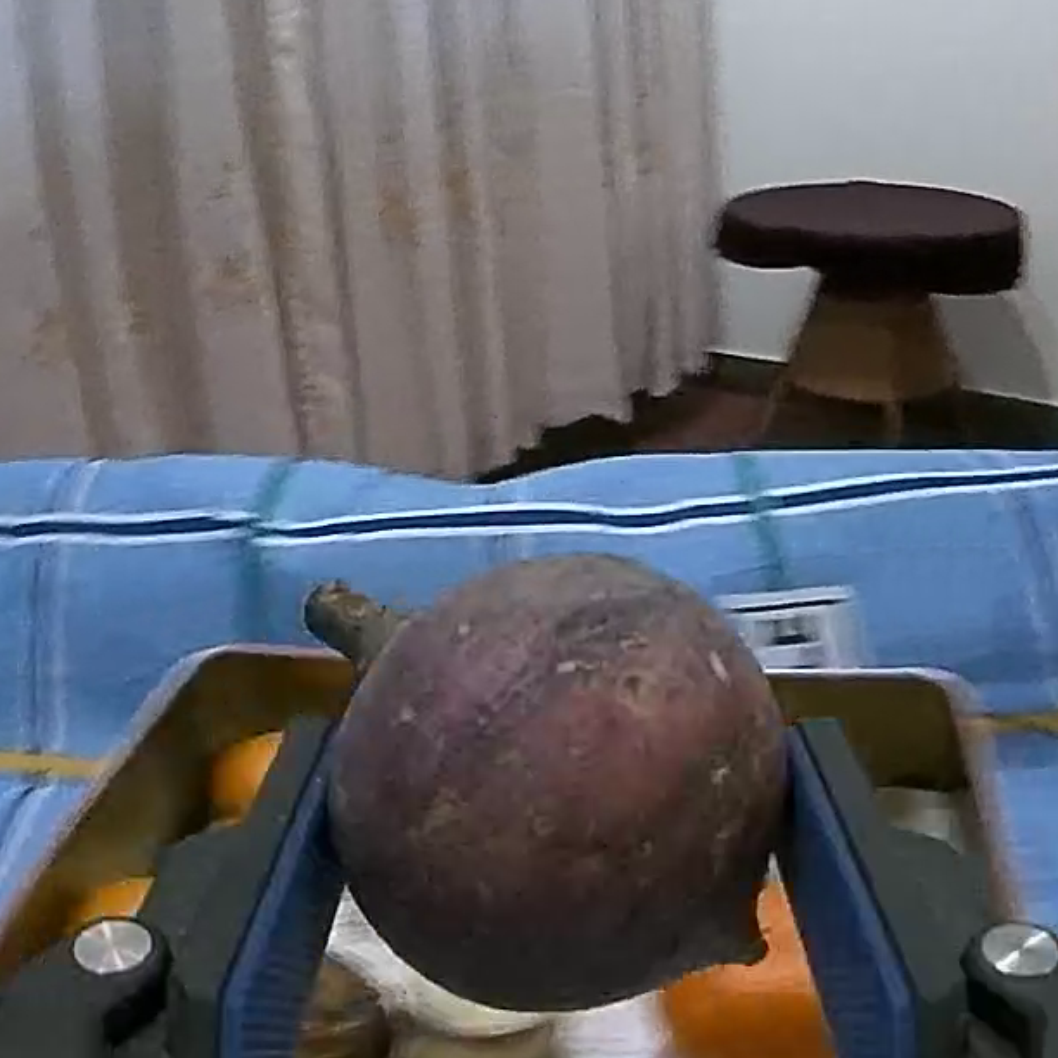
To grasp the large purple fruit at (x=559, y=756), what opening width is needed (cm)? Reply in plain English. The width of the large purple fruit at (x=559, y=756) is 4.7 cm.
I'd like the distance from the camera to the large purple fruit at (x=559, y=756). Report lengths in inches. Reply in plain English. Measured from the camera, the large purple fruit at (x=559, y=756) is 3.8 in away.
